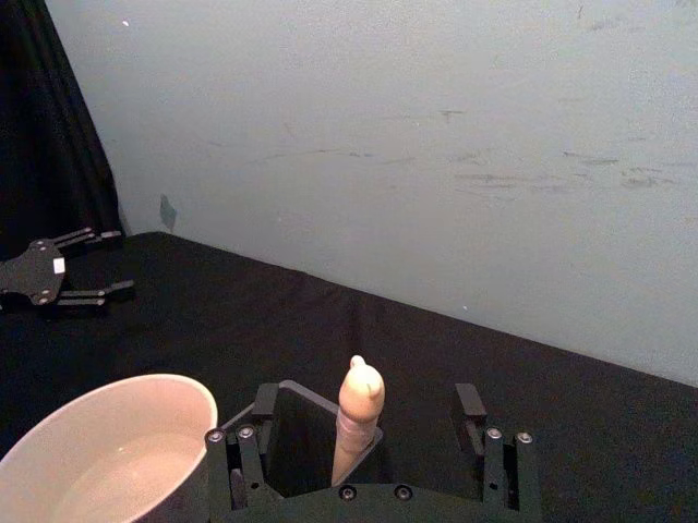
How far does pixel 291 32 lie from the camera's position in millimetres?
476

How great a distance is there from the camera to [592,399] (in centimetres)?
34.7

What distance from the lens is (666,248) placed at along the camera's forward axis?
0.33 meters

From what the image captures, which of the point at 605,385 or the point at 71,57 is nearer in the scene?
the point at 605,385

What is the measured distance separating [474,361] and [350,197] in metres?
0.23

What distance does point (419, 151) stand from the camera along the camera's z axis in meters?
0.43

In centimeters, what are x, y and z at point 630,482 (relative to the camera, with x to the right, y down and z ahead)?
(18.7, 14.5, 28.0)

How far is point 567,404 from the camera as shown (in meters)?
0.34

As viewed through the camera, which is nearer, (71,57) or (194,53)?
(194,53)

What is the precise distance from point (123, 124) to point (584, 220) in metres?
0.80

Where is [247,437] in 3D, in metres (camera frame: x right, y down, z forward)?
(-0.031, 0.054, 0.132)

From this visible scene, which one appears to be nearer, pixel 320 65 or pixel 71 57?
pixel 320 65

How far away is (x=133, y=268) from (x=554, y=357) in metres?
0.64

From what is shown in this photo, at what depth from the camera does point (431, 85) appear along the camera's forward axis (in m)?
0.40

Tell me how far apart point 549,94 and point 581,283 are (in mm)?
166

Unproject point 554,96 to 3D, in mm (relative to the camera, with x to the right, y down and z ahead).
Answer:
(165, -131, 338)

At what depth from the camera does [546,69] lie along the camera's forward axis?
0.33 m

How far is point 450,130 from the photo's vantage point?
40.4cm

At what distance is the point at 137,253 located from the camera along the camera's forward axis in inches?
30.56

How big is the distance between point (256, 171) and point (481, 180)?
0.33m

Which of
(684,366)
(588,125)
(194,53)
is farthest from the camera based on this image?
(194,53)

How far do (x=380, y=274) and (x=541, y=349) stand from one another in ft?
0.67

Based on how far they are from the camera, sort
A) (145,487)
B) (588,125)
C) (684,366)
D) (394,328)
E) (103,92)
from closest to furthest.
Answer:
(145,487) < (588,125) < (684,366) < (394,328) < (103,92)
